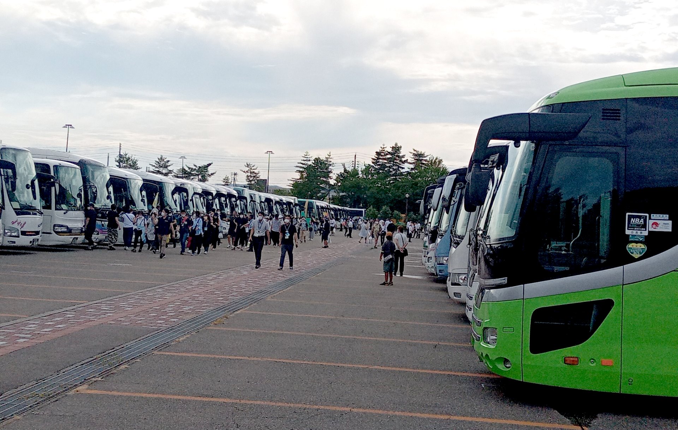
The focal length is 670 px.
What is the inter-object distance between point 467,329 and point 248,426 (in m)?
6.41

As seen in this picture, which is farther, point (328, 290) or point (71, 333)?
point (328, 290)

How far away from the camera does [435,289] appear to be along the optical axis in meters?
17.3

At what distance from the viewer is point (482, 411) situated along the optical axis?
603 centimetres

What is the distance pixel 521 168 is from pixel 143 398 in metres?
4.10

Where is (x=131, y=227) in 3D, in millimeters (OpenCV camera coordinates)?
(-8430, 494, 27344)

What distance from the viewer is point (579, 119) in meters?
6.32

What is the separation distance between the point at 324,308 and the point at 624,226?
7.11 meters

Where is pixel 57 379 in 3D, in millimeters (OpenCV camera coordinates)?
(-2678, 1568, 6418)

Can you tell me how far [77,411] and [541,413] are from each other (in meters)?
3.98

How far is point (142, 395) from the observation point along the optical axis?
236 inches

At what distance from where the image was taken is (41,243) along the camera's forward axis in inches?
931

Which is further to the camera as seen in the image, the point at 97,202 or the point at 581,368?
the point at 97,202

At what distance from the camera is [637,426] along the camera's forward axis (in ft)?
19.0

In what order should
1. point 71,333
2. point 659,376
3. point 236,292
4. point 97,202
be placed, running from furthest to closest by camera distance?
point 97,202 > point 236,292 > point 71,333 > point 659,376

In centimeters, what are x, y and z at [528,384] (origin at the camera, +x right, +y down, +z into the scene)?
(196, 176, 699)

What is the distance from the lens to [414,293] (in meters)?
16.1

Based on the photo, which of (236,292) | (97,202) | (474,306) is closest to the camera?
(474,306)

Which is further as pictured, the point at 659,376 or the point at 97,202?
the point at 97,202

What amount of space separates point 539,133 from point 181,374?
4.23 meters

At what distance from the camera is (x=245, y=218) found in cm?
3406

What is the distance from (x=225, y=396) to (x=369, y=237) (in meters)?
50.7

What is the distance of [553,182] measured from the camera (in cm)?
634
